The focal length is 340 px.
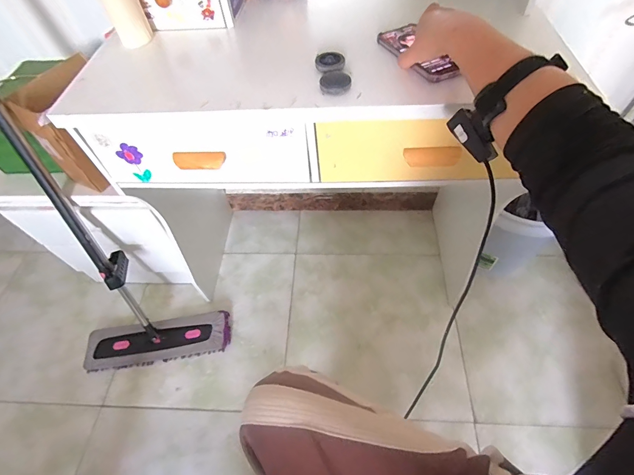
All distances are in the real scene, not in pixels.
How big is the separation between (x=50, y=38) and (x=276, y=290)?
0.862 meters

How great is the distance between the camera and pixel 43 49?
82.5cm

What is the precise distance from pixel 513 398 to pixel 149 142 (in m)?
1.022

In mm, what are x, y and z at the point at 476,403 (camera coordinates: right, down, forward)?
(412, 430, 867)

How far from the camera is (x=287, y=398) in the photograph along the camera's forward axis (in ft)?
1.433

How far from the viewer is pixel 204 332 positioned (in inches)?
39.35

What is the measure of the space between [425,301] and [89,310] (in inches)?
41.40

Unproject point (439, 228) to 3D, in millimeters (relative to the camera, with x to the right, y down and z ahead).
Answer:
(420, -32, 1153)

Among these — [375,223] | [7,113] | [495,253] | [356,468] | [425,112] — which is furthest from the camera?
[375,223]

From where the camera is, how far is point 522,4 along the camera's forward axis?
595 millimetres

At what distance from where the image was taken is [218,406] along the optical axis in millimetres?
897

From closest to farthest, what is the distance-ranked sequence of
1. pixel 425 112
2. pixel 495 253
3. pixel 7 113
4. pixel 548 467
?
pixel 425 112 < pixel 7 113 < pixel 548 467 < pixel 495 253

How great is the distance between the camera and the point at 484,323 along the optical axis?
102.9 centimetres

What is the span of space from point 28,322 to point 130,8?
3.302 feet

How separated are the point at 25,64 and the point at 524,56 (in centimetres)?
106.5

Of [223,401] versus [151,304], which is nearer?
[223,401]

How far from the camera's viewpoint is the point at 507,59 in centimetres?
36.0

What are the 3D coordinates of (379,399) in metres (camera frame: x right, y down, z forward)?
(0.170, 0.441, 0.915)

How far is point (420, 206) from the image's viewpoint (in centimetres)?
122.1

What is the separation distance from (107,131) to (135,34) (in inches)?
7.79

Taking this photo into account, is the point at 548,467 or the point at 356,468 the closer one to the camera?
the point at 356,468

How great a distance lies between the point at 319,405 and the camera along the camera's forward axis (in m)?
0.435

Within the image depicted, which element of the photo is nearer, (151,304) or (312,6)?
(312,6)
